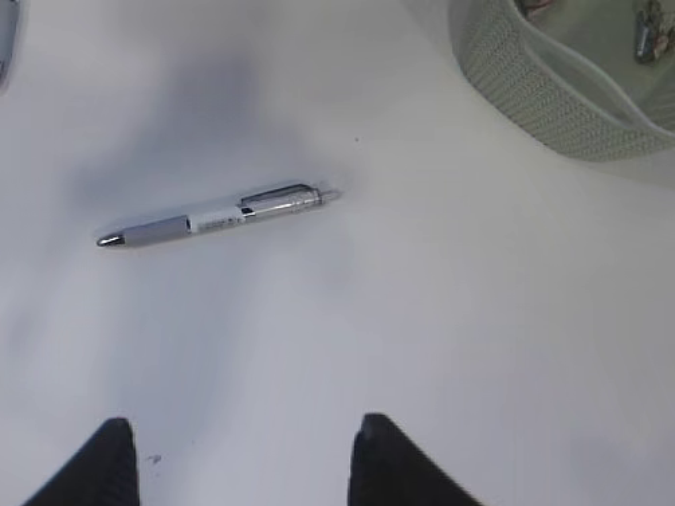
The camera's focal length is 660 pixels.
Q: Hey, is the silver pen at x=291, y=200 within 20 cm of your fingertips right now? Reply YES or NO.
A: NO
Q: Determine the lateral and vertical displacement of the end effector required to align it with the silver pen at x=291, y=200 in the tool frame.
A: right 3.6 cm / down 3.9 cm
